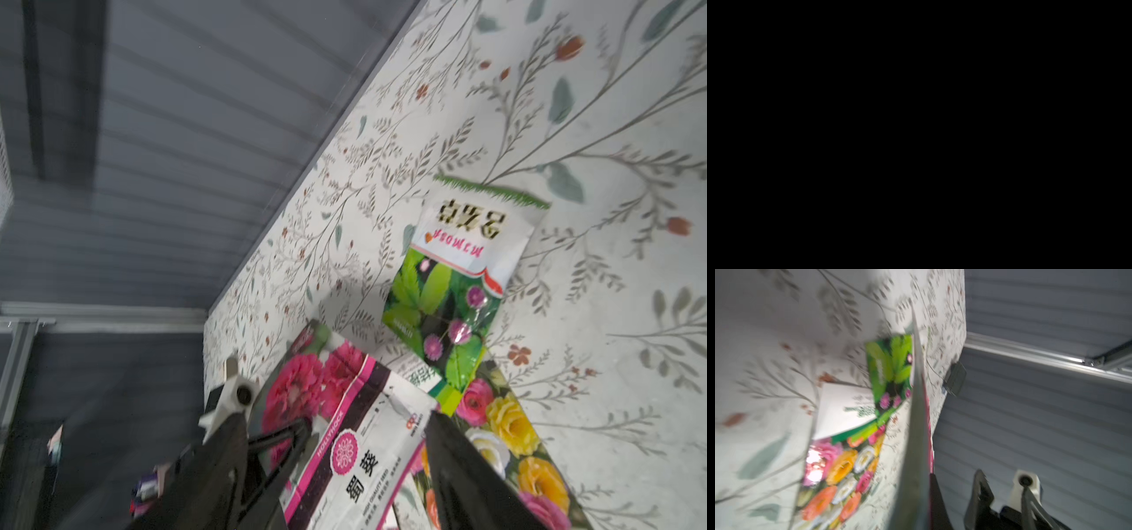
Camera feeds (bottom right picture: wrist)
[request] Given the surface at (x=967, y=313) and the green-leaved packet at (x=889, y=366), return the one farther from the camera. Tell me briefly.
[reply] the surface at (x=967, y=313)
[request] Along the viewing direction, how far away is the surface at (x=823, y=338)? Answer in a sentence.
[reply] The depth is 105 mm.
[request] Along the viewing direction, how far away is the surface at (x=1037, y=413)? Answer in a sentence.
[reply] Its depth is about 526 mm.
[request] Tell me how far it is between the green-leaved packet at (x=889, y=366) and the surface at (x=753, y=492). Tell me briefly.
[reply] roughly 144 mm
[request] Find the distance between the surface at (x=950, y=386) and the camera. Tell me briefly.
[reply] Looks like 452 mm.
